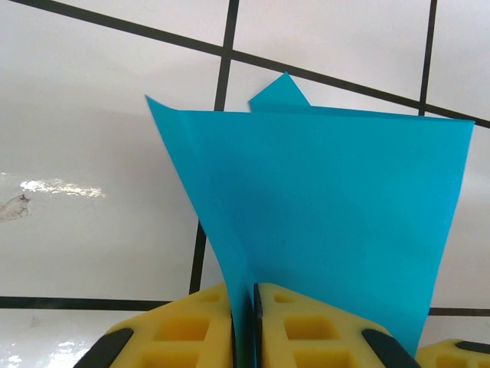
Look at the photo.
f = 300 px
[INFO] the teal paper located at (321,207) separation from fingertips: 5.5cm
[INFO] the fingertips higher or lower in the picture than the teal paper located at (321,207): lower
